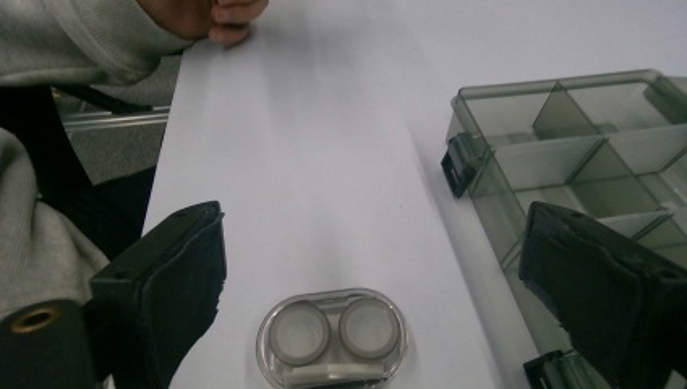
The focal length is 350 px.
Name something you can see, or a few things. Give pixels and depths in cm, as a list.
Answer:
- case [331, 339]: 14.9 cm
- box [585, 146]: 18.7 cm

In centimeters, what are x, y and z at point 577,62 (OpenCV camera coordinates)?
(19.7, -11.1, 29.3)

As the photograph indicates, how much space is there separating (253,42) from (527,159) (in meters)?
0.245

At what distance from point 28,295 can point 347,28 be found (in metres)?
0.304

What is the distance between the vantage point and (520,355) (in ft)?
0.524

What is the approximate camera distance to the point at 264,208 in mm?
208

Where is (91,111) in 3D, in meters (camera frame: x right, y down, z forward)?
(-0.882, -0.292, 1.227)

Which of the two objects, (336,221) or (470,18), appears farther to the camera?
(470,18)

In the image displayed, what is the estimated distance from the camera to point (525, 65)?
11.48 inches

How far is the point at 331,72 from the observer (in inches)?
11.26

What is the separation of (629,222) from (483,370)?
0.093 m

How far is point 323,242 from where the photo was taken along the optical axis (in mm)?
195

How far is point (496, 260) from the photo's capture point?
0.188m

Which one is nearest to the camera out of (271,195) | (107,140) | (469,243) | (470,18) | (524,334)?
(524,334)

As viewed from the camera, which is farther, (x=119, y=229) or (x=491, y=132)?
(x=119, y=229)

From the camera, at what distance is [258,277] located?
18.3 centimetres

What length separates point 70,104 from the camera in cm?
124.6

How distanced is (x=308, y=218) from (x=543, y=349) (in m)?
0.132
